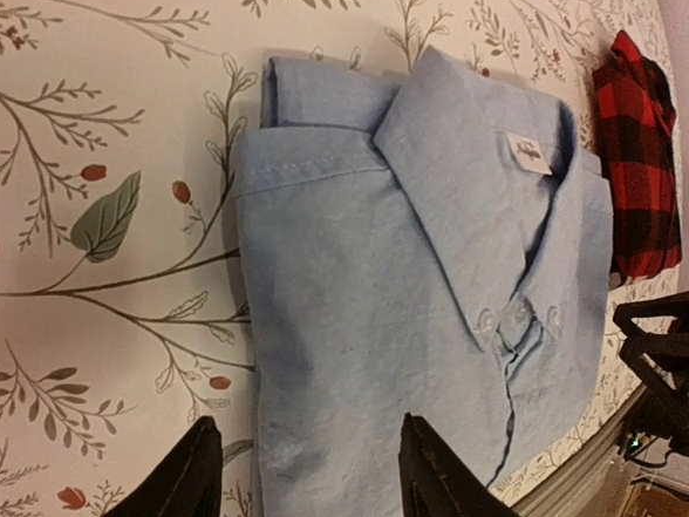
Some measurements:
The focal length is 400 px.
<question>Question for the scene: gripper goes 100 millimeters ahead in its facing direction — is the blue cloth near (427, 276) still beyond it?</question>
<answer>no</answer>
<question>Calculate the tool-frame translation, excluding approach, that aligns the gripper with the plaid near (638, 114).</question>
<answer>266 millimeters right and 71 millimeters up</answer>
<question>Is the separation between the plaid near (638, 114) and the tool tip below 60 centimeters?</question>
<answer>yes</answer>
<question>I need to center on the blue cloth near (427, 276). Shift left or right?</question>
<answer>right</answer>
